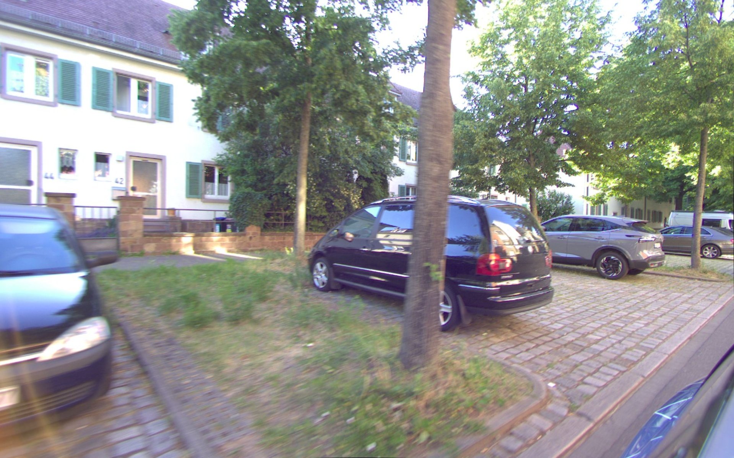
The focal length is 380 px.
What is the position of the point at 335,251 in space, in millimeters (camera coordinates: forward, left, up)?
(6839, 488, -463)

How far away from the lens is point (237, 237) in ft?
39.0

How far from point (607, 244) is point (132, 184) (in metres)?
15.2

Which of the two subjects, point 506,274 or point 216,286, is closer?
point 506,274

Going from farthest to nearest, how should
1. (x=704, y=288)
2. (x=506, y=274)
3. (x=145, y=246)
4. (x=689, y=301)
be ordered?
(x=145, y=246)
(x=704, y=288)
(x=689, y=301)
(x=506, y=274)

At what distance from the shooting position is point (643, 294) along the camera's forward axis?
25.5 ft

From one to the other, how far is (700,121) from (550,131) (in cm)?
499

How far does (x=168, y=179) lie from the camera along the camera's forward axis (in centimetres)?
1419

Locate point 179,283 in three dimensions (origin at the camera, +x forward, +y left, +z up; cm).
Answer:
(653, 315, -97)

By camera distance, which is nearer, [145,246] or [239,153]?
[145,246]

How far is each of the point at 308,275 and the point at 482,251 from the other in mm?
4147

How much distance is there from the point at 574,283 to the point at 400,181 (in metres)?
14.1

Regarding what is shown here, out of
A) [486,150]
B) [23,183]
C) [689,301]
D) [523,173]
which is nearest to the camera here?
[689,301]

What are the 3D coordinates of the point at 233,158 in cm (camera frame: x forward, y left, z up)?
(1323, 450, 221)

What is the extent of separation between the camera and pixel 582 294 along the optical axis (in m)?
7.43

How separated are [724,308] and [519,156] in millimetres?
10338

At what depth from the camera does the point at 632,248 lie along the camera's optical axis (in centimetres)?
949

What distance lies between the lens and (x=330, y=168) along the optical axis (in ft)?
42.2

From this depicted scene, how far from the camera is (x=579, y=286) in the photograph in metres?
8.23

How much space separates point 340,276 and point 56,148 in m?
11.1

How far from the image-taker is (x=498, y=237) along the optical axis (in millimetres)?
4612

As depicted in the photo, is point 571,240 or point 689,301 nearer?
point 689,301

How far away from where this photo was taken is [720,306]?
682 centimetres
